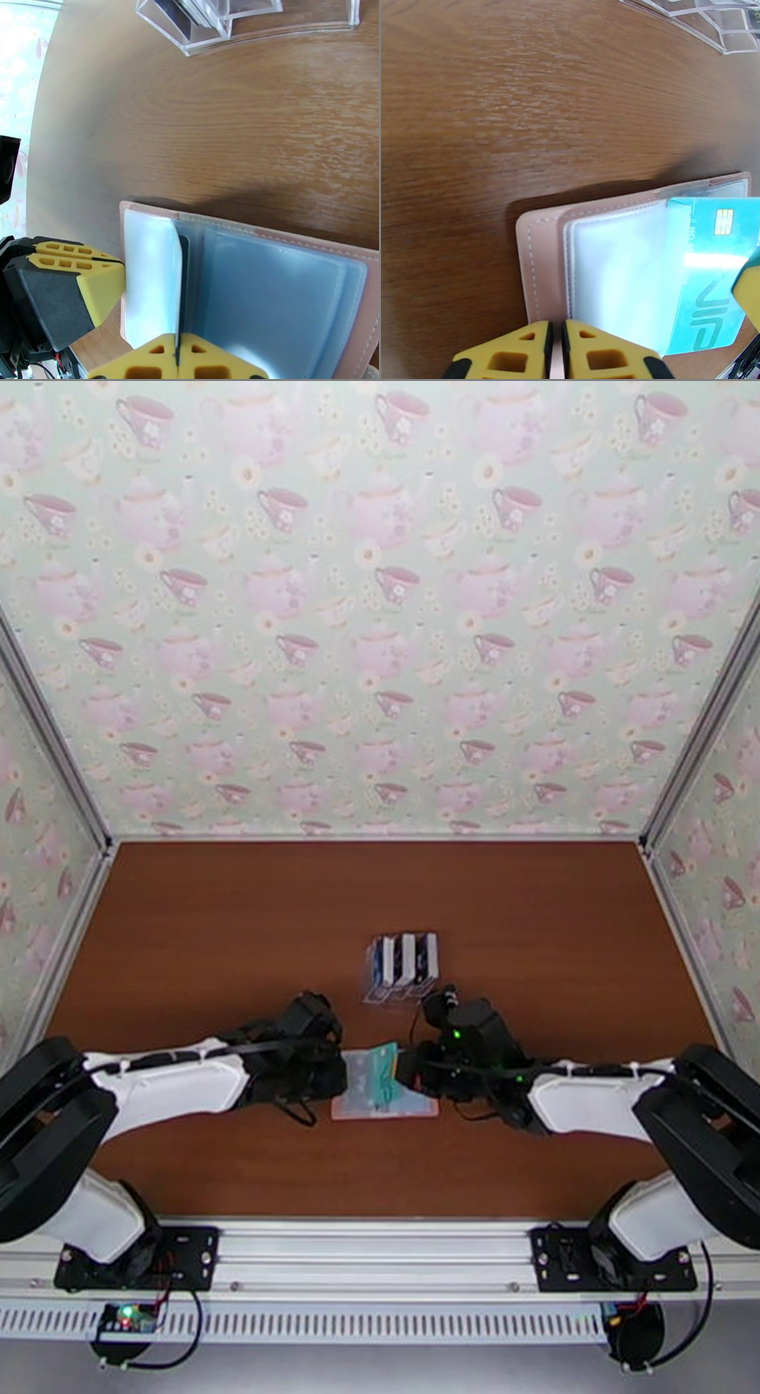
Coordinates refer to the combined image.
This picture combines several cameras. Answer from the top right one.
### What distance is the teal credit card at (716, 261) from the camera at? In mm, please. Write numbers in words.
ninety-two millimetres

### Right or left: which way to slide the gripper toward the teal credit card at (716, 261)?
right

### How far vertically does the teal credit card at (716, 261) sit from the gripper's forward line, in the gripper's own frame? In mm, please. Write numbers in words.
eighteen millimetres up

